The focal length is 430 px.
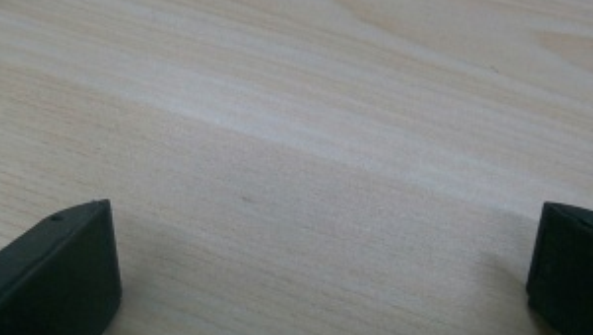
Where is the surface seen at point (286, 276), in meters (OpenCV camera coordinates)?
(-0.002, 0.025, 0.098)

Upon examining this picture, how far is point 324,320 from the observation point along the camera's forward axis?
3.68 inches

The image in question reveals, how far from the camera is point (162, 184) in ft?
0.356

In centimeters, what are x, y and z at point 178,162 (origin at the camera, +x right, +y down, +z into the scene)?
(-3.1, -0.1, 11.2)

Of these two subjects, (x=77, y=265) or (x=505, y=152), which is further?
(x=505, y=152)

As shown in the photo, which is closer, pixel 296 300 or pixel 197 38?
pixel 296 300

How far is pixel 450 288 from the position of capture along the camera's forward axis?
9.8 centimetres

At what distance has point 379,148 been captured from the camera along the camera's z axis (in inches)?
4.55

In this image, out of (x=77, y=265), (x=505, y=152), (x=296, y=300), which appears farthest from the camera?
(x=505, y=152)

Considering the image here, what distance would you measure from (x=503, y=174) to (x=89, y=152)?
109mm

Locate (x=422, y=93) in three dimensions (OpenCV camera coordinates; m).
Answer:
(0.036, -0.021, 0.125)

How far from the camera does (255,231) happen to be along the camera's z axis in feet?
0.338

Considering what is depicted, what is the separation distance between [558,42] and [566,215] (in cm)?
8.4

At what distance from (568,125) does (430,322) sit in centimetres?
7.0

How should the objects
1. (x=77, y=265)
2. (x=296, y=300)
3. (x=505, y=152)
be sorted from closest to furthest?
(x=77, y=265)
(x=296, y=300)
(x=505, y=152)

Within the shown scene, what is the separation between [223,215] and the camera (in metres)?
0.105

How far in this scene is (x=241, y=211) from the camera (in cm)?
10.6

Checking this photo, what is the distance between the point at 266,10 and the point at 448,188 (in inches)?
3.12

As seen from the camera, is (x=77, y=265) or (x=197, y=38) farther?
(x=197, y=38)

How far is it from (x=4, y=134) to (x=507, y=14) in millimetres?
155

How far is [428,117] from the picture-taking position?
0.121m

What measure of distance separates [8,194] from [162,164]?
0.039 metres

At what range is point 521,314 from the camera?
0.313ft
